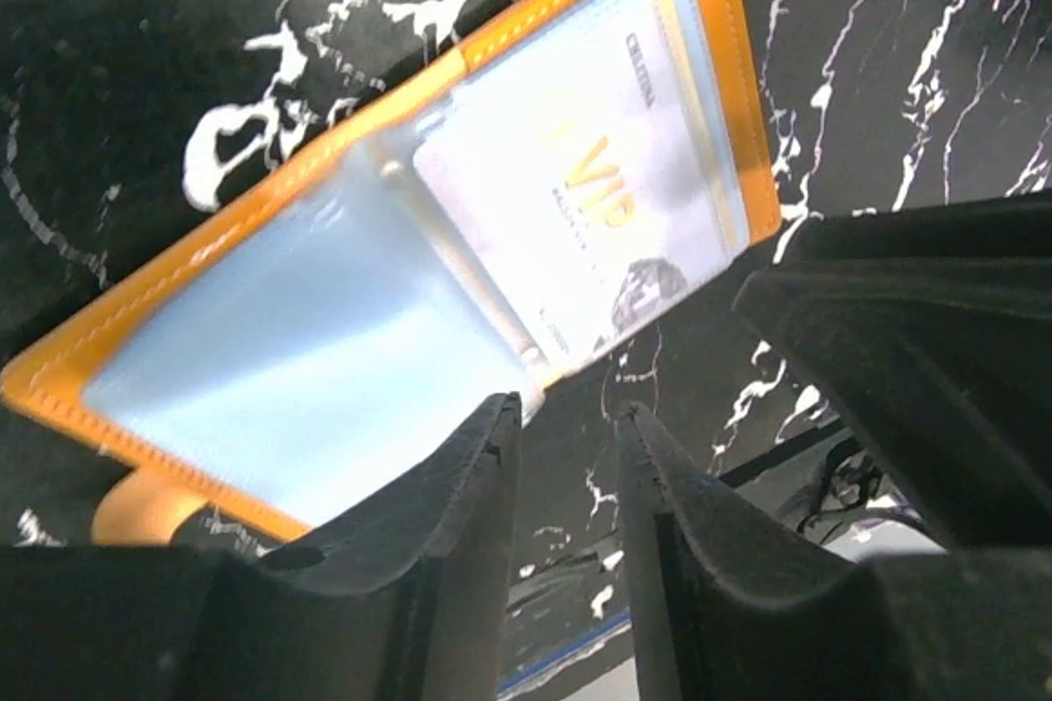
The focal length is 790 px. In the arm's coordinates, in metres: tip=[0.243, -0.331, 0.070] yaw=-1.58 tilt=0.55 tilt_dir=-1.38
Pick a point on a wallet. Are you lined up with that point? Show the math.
Wallet: pixel (524, 203)
Going straight down, the gripper lands at: (474, 293)
Offset right in the picture ≈ 0.013 m
Offset up in the picture ≈ 0.020 m
Picture right, in the arm's axes = (cos(yaw), sin(yaw)) = (cos(-1.58), sin(-1.58)) = (-0.009, -1.000)
Picture up, in the arm's axes = (-sin(yaw), cos(yaw)) = (1.000, -0.009)
Move = offset right × picture right + offset up × picture up = 0.013 × (-0.009, -1.000) + 0.020 × (1.000, -0.009) = (0.020, -0.013) m
Target = tip + move = (0.243, -0.331) + (0.020, -0.013) = (0.263, -0.344) m
Length of the move = √(0.020² + (-0.013)²) = 0.024 m
Lined up (within 0.02 m)? 0.024 ≥ 0.02, so no
